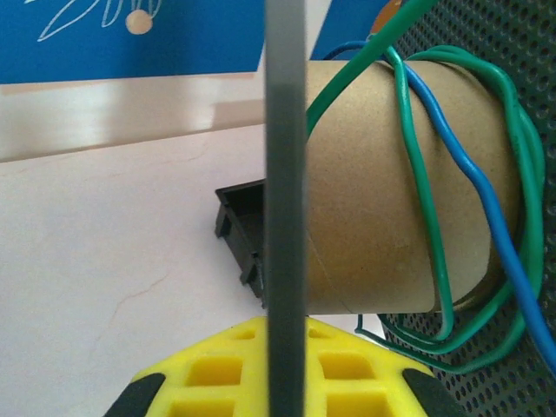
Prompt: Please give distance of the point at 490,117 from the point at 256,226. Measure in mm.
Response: Roughly 498 millimeters.

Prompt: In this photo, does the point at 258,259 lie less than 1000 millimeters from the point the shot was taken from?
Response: yes

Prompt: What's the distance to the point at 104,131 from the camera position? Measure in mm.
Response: Its depth is about 592 millimeters.

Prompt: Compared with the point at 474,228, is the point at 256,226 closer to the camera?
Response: no

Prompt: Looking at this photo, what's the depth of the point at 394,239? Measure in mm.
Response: Looks like 103 millimeters.

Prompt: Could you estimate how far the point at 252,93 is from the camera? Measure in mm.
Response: 709 millimeters from the camera.

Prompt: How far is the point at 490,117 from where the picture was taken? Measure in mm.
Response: Roughly 103 millimeters.

